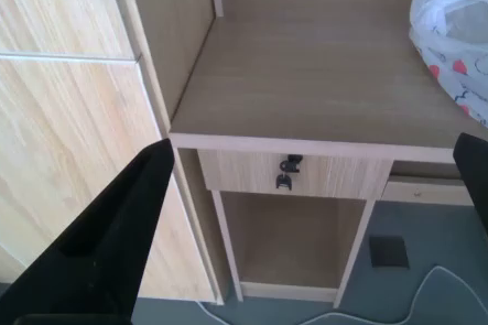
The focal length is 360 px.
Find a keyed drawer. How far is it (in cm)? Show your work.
Location: (238, 172)
Opposite edges: (203, 169), (385, 179)
Apparent size = √((385 − 203)² + (179 − 169)²) = 182 px
True size ≈ 28.7 cm
Depth = focal length × true size / apparent size = 360 × 28.7 / 182 = 56.8 cm
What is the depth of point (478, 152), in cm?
11.5
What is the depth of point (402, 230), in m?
1.161
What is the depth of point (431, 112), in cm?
53.5
